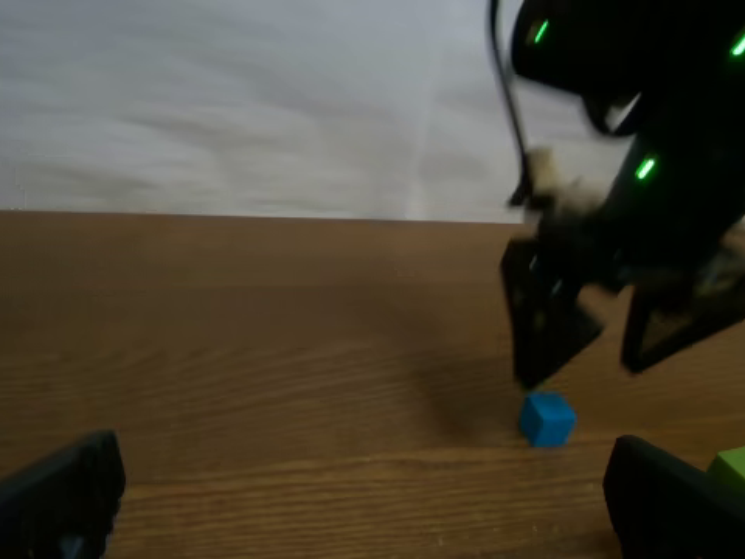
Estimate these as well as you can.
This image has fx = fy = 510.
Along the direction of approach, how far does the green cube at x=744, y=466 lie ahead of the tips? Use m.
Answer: Estimated 0.156 m.
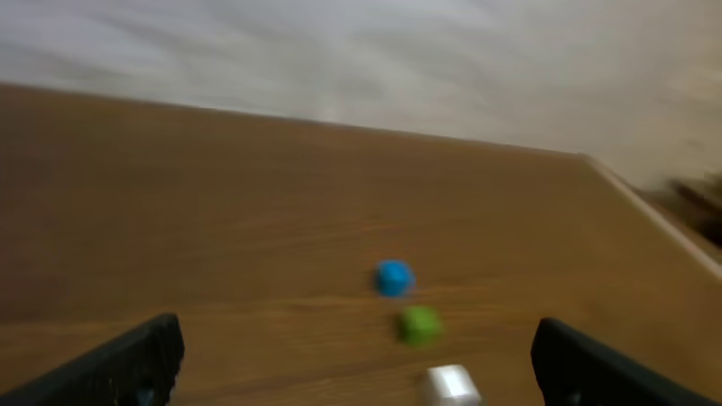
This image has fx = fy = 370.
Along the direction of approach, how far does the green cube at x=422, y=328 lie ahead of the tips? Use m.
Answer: Estimated 0.185 m.
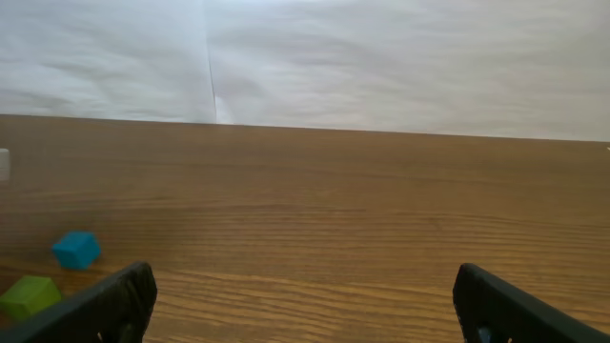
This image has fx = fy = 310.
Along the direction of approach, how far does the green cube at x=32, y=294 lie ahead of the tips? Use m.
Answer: Estimated 0.104 m.
